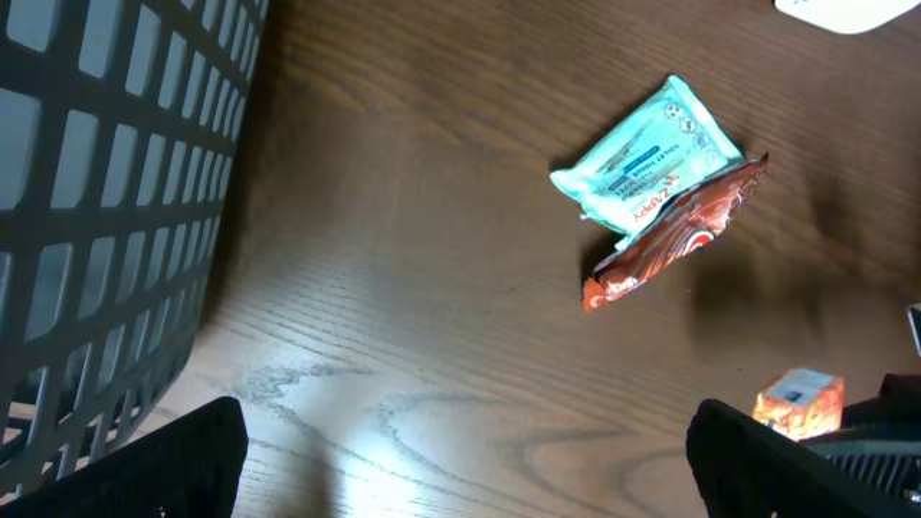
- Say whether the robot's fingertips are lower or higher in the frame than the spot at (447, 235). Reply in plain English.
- In the frame, the robot's fingertips appear lower than the spot at (447, 235).
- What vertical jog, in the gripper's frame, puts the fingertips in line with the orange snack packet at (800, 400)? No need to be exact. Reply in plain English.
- It's 11 cm down in the gripper's frame.
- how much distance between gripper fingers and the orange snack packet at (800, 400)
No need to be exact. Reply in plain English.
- About 26 cm straight-line.
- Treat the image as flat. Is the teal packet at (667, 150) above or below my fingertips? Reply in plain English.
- In the image, the teal packet at (667, 150) is above the fingertips.
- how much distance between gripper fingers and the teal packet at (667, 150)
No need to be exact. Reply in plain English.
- About 31 cm straight-line.
